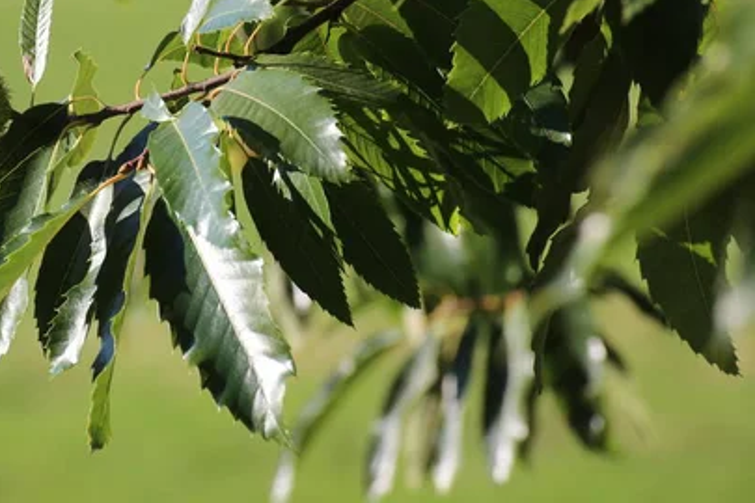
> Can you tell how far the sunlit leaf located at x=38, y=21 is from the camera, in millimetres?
approximately 1240 millimetres
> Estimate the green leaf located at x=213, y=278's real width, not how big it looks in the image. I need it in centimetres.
approximately 5.5 centimetres
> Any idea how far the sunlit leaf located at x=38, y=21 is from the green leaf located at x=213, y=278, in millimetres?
approximately 216 millimetres
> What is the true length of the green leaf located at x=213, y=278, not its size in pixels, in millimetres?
approximately 152 millimetres
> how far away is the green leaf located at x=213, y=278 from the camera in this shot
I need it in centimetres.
approximately 109.6 centimetres
